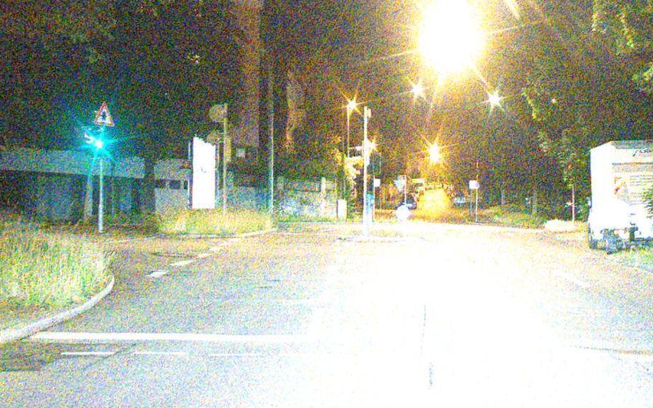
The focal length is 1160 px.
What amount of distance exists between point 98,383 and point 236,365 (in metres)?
1.46

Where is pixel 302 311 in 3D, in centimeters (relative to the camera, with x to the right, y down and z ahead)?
(-32, 137, 1581)

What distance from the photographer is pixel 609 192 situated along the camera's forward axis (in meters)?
32.2

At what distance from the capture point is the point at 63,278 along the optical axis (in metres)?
15.5

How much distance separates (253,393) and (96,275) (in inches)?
342

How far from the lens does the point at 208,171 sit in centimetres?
5797

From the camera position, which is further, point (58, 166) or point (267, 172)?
point (267, 172)

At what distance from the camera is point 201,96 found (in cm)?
4977

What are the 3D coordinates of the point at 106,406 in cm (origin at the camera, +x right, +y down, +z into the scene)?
(-159, 141, 878)

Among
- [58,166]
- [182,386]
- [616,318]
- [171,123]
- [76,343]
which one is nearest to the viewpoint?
[182,386]

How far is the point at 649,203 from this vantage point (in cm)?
3081

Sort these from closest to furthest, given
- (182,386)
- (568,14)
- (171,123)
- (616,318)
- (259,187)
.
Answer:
(182,386) → (616,318) → (568,14) → (171,123) → (259,187)

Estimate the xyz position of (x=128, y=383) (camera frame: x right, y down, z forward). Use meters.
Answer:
(-1.60, 1.40, 9.79)

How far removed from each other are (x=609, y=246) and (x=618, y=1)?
706 centimetres

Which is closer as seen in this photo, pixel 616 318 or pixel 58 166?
pixel 616 318

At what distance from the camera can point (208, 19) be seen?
51.1 meters

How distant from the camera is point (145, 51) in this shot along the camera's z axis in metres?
50.4

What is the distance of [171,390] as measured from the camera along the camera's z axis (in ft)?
31.7

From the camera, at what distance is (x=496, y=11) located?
4475 cm

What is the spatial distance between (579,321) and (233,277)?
8.59 m

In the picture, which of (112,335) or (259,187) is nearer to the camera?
(112,335)

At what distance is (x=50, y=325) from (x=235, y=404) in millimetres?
5529

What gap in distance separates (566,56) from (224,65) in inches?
618
